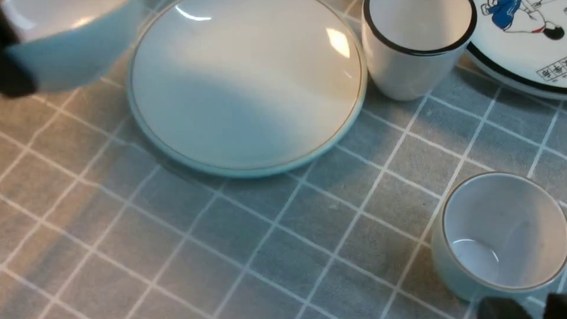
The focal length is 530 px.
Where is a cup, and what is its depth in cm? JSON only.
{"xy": [418, 7], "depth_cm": 38.8}
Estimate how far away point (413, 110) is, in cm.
42.6
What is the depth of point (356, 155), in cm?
40.7
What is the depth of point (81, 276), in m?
0.36
